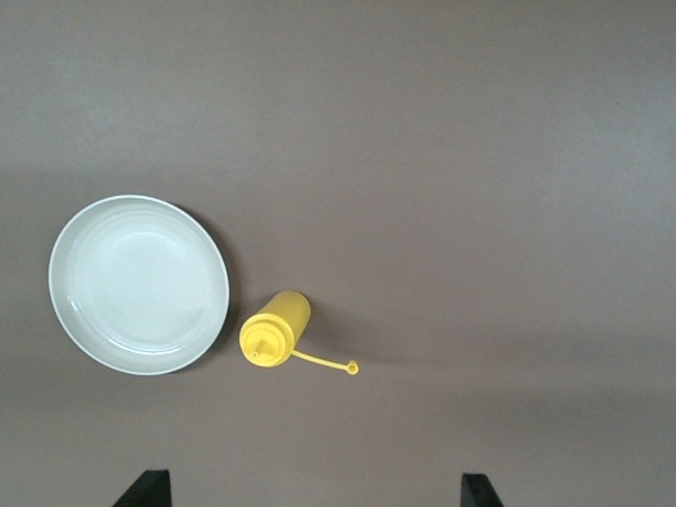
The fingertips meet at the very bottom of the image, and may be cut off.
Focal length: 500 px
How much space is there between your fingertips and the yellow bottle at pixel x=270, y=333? 10.1 inches.
